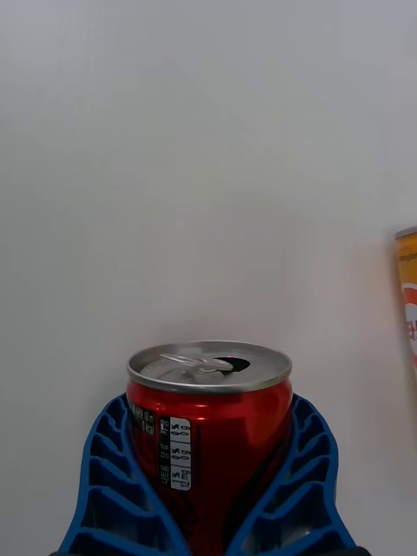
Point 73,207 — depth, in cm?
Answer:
That's 14.9 cm.
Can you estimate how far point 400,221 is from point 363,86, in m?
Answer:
Somewhere around 0.071 m.
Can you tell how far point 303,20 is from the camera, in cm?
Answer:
The camera is 16.8 cm from point 303,20.
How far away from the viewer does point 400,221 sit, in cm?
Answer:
16.5 cm.
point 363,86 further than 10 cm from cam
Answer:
yes
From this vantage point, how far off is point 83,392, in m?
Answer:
I'd say 0.143 m.
